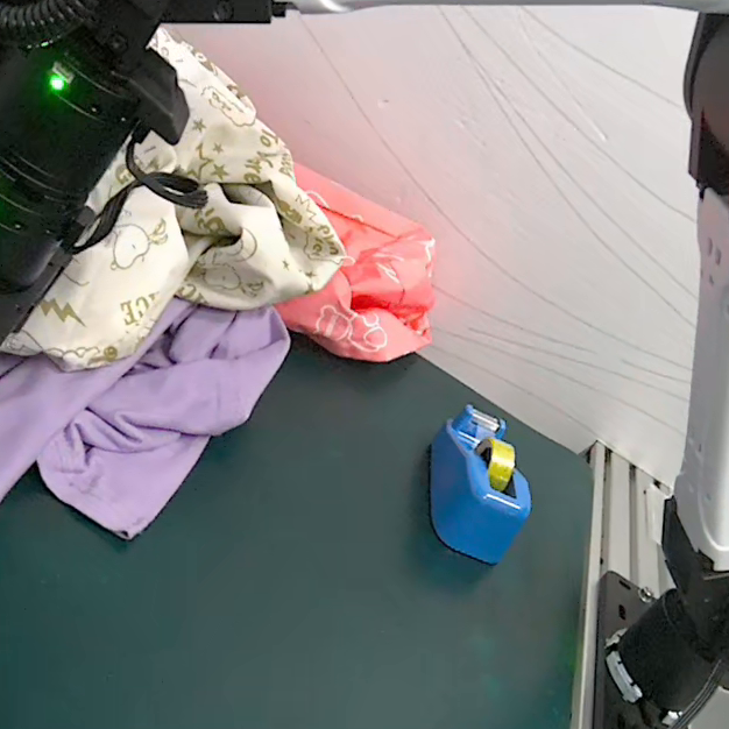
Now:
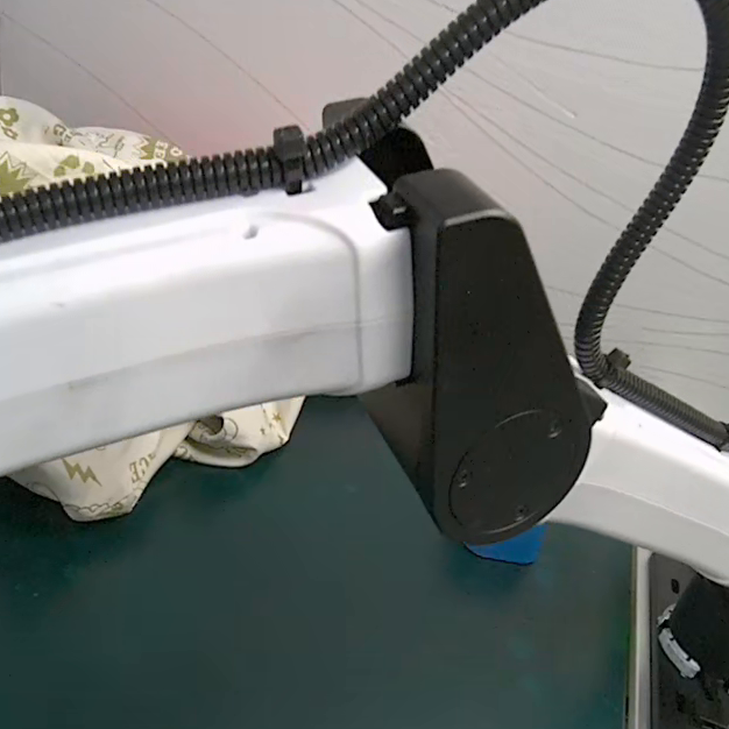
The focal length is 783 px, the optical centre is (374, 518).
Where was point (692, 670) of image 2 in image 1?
[634, 695]
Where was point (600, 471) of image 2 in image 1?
moved
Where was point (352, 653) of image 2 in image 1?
[324, 620]
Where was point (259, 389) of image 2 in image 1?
moved
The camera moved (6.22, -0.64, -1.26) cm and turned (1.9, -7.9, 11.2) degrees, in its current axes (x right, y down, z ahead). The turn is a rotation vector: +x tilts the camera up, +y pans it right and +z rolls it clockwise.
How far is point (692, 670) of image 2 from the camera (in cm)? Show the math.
Match in image 1: (634, 695)
Lens distortion: small, but non-square pixels can throw off triangulation
Estimated depth ≈ 52.0 cm
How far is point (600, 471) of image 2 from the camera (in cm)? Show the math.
Match in image 1: it moved, so can't triangulate
Estimated depth ≈ 29.7 cm
